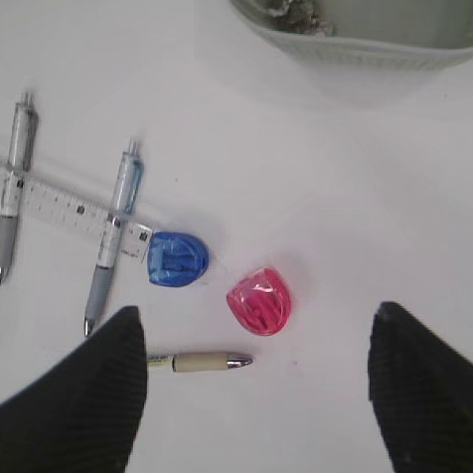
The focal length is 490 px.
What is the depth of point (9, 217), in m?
0.361
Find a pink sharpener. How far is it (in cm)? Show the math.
Pixel: (258, 301)
Opposite edges: (245, 277), (279, 329)
Apparent span = √((279 − 245)² + (329 − 277)²) = 62 px
True span ≈ 4.0 cm
Depth = focal length × true span / apparent span = 490 × 4.0 / 62 = 31.6 cm
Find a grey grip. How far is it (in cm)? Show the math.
Pixel: (6, 229)
Opposite edges: (2, 266), (8, 217)
Apparent span = √((8 − 2)² + (266 − 217)²) = 49 px
True span ≈ 3.7 cm
Depth = focal length × true span / apparent span = 490 × 3.7 / 49 = 37.0 cm
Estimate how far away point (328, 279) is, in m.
0.328
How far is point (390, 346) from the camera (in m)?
0.103
